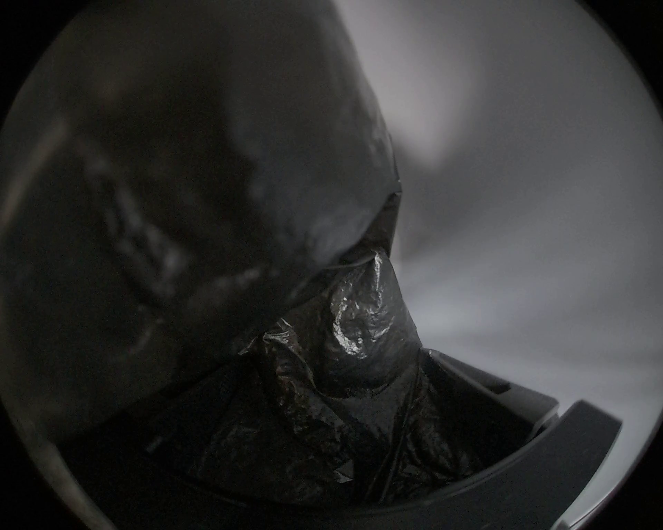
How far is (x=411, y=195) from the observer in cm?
18.7
